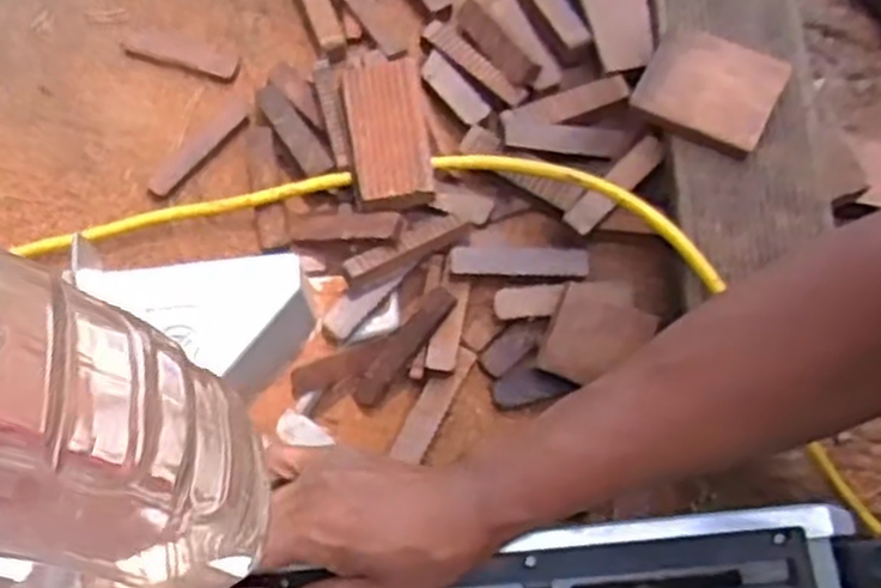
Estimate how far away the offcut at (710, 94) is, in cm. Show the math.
Edges: (648, 63), (770, 118)
True size ≈ 8.3 cm
Size in pixels = √((770 - 648)² + (118 - 63)²) = 134 px
Focal length ≈ 920 px
Depth = focal length · true size / size in pixels = 920 · 8.3 / 134 = 57.0 cm
